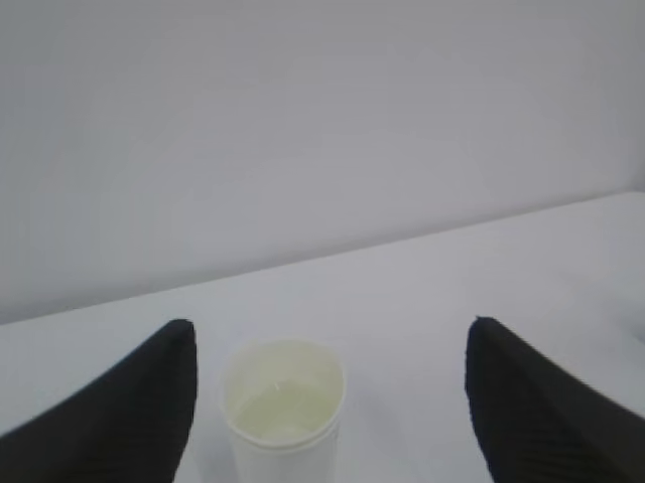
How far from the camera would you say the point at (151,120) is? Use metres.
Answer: About 0.451 m from the camera.
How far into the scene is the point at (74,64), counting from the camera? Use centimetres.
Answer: 40.8 cm or so.
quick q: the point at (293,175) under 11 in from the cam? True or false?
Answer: False
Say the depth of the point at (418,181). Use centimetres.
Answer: 59.7 cm or so.
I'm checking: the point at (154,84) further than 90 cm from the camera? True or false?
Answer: False
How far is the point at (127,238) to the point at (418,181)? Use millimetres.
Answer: It's about 334 mm.
